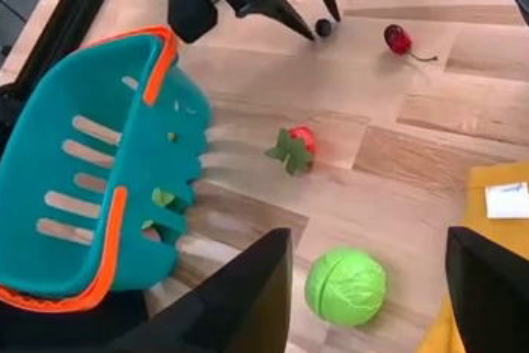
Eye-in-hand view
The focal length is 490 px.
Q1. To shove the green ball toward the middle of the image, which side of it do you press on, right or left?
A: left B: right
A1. B

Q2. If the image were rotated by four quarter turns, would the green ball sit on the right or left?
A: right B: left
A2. A

